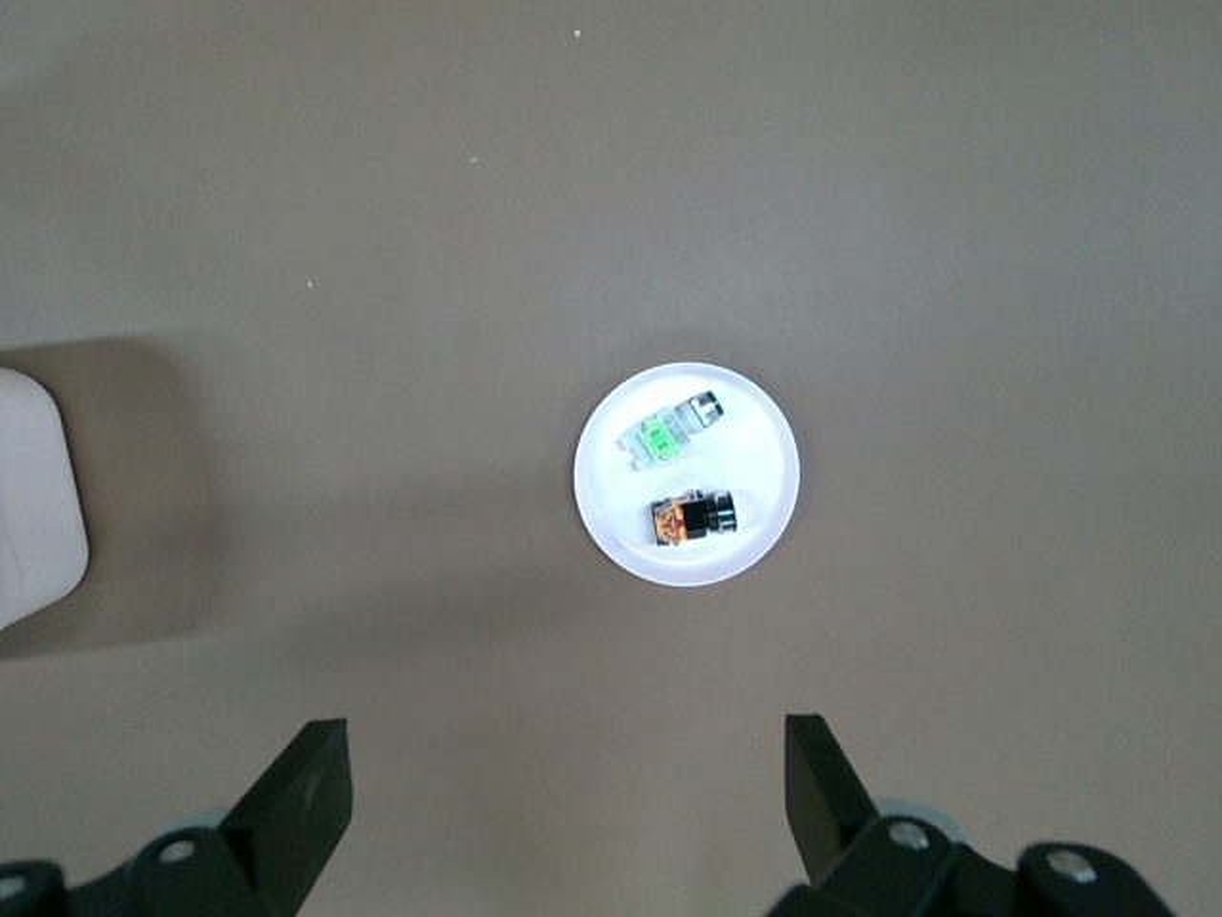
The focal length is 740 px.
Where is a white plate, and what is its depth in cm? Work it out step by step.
Location: (745, 457)
Endpoints: (575, 474), (799, 474)
Span in pixels = 799 - 575 = 224 px
Real span: about 18.3 cm
Depth = focal length * real span / span in pixels = 740 * 18.3 / 224 = 60.5 cm
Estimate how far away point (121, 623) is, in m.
0.631
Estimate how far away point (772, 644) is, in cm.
63.8
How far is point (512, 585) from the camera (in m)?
0.631
